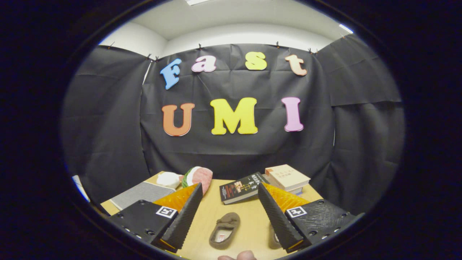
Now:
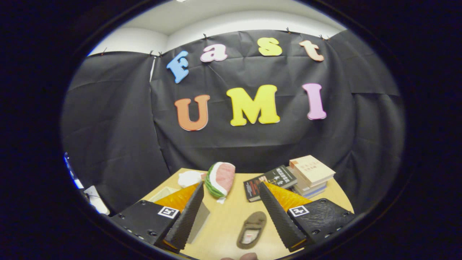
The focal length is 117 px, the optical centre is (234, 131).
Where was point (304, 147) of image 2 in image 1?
[281, 157]
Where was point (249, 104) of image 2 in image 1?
[229, 115]
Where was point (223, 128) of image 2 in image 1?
[204, 136]
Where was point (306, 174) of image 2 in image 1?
[280, 180]
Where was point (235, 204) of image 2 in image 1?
[209, 205]
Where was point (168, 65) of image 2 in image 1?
[161, 71]
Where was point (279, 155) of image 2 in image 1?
[255, 163]
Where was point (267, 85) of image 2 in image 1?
[249, 97]
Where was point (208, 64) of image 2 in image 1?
[197, 74]
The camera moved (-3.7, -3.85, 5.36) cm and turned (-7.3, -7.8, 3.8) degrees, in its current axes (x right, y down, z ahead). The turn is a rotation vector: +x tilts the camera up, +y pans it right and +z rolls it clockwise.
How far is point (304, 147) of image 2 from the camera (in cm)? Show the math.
Same point in image 1: (281, 157)
Lens distortion: too large to triangulate
Depth ~ 75.8 cm
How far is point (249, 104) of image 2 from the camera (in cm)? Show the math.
Same point in image 1: (229, 115)
Lens distortion: too large to triangulate
Depth ~ 79.4 cm
